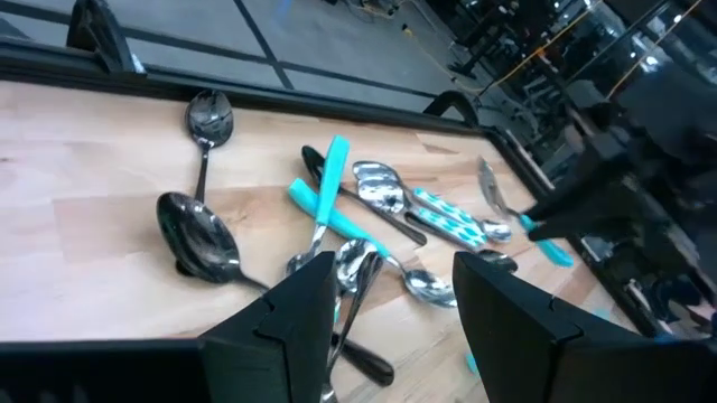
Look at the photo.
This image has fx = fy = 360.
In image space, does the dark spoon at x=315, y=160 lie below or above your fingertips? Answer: In the shot, the dark spoon at x=315, y=160 is above the fingertips.
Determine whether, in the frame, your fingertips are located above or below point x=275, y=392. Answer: The fingertips appear above point x=275, y=392 in the frame.
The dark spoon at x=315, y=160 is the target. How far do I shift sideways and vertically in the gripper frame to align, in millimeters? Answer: The gripper should go 55 mm to the left and 22 mm down.
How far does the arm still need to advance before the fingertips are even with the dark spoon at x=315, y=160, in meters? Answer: About 0.240 m, forward only.
